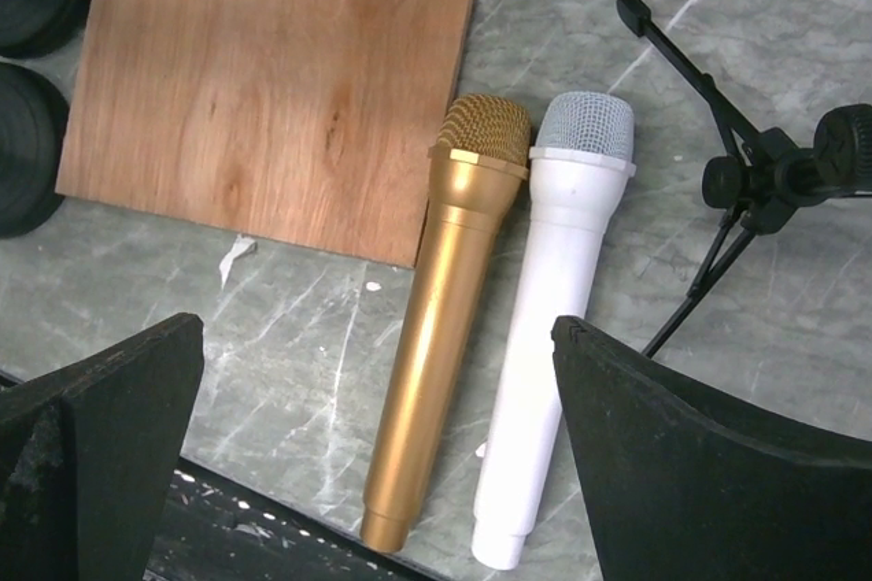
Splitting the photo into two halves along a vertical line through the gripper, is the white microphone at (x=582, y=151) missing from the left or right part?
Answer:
left
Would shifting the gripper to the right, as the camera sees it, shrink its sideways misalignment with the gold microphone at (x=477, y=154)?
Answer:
yes
